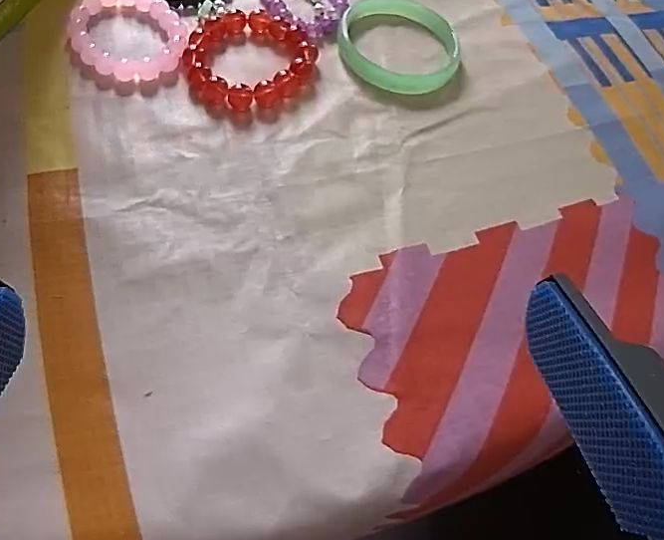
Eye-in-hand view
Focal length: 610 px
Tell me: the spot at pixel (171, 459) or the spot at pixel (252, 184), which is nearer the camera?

The spot at pixel (171, 459)

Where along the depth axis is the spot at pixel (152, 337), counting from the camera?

0.243 m

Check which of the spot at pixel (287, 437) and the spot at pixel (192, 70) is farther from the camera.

The spot at pixel (192, 70)

